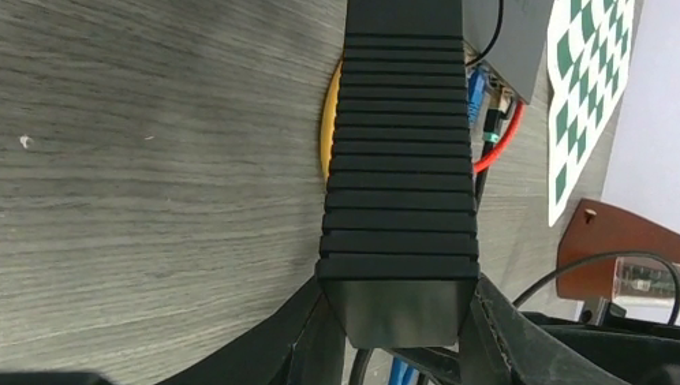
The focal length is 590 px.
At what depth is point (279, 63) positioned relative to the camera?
227mm

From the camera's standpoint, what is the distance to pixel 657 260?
0.621 m

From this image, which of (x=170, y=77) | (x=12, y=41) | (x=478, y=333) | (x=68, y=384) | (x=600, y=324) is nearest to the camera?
(x=68, y=384)

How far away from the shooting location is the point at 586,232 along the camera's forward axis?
666mm

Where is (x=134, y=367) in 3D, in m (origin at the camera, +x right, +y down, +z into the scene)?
(-0.066, 0.057, 0.199)

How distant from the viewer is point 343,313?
11.5cm

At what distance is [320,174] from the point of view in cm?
26.0

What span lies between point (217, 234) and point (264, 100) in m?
0.052

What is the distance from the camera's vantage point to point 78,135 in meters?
0.169

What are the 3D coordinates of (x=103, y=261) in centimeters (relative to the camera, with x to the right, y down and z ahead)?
(-6.9, 2.1, 18.2)

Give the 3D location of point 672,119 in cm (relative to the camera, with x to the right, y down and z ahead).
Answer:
(47.3, -10.5, 79.0)

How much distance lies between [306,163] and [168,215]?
70mm

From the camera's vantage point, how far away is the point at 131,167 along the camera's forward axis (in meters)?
0.184

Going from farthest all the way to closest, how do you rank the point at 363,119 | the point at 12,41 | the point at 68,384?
the point at 12,41
the point at 363,119
the point at 68,384

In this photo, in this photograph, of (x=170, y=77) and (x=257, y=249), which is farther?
(x=257, y=249)

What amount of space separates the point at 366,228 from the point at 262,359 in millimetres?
30

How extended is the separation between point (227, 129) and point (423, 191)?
12.0 centimetres

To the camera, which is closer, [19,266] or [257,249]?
[19,266]

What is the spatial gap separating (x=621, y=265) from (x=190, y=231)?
22.40 inches

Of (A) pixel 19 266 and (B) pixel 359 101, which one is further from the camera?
(A) pixel 19 266

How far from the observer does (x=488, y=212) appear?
44.3 centimetres

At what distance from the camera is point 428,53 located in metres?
0.125

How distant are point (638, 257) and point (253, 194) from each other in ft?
1.801
